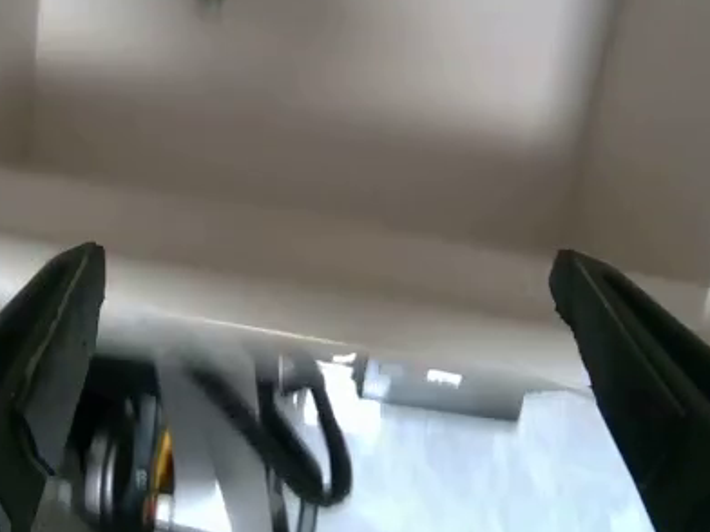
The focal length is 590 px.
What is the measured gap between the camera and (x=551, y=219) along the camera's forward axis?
0.383 m

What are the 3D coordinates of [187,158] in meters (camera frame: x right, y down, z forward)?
(-0.104, -0.067, 0.358)

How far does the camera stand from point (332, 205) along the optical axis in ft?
1.214

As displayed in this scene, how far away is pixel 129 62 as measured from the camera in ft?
1.135

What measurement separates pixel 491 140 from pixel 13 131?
0.928ft

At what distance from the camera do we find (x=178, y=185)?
36.0cm

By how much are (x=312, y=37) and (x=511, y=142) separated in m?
0.136

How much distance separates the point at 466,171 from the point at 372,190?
59mm

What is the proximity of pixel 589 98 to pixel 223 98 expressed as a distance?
0.219 m

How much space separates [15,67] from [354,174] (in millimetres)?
205

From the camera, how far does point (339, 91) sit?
14.18 inches

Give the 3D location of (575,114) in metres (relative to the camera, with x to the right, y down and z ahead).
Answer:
(0.131, -0.091, 0.373)

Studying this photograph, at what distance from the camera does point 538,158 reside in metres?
0.377

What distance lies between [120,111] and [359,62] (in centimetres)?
14.8

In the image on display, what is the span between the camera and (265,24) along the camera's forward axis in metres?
0.351

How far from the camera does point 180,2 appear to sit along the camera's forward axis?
0.344m

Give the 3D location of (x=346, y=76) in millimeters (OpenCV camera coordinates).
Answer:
(-6, -114, 359)

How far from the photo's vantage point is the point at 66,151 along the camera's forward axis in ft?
1.145
